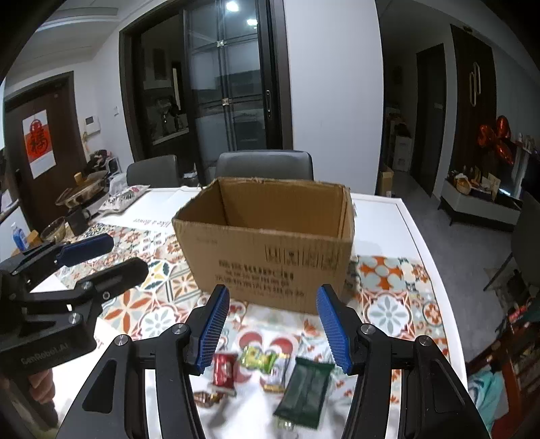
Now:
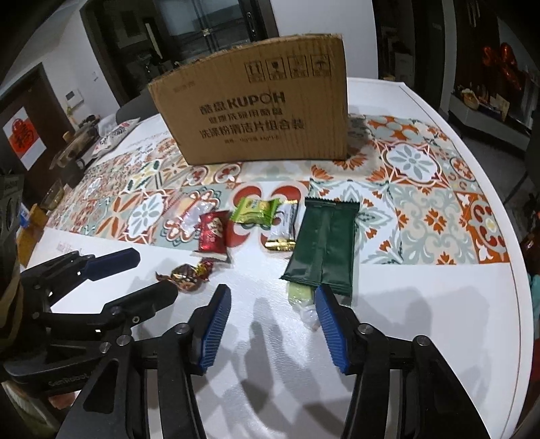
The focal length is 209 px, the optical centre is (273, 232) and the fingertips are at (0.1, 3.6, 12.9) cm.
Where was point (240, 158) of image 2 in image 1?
[246, 299]
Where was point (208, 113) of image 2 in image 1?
[225, 267]
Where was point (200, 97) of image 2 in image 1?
[220, 254]
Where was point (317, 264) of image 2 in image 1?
[298, 407]
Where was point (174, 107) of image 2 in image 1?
[195, 250]
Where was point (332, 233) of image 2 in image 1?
[311, 387]
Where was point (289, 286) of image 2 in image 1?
[278, 420]
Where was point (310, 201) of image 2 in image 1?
[300, 360]
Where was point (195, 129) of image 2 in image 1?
[212, 272]
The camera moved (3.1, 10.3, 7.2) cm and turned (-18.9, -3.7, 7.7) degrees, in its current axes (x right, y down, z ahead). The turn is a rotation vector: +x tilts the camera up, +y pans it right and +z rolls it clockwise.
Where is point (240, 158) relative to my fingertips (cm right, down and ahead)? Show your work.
In image 1: (246, 299)
Lens distortion: too large to triangulate
Estimated depth: about 26.7 cm
Right of the camera: about -4.4 cm
Down from the camera: about -10.0 cm
Offset = (right, down, depth) - fingertips = (-4.4, -10.0, 26.7) - (0.1, 3.6, 12.9) = (-4.5, -13.6, 13.8) cm
Between the fingers? no
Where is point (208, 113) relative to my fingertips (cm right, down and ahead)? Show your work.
In image 1: (225, 267)
Lens distortion: too large to triangulate
Estimated depth: about 21.0 cm
Right of the camera: about -7.7 cm
Down from the camera: about -14.1 cm
Offset = (right, down, depth) - fingertips = (-7.7, -14.1, 21.0) - (0.1, 3.6, 12.9) = (-7.8, -17.7, 8.1) cm
Between the fingers? no
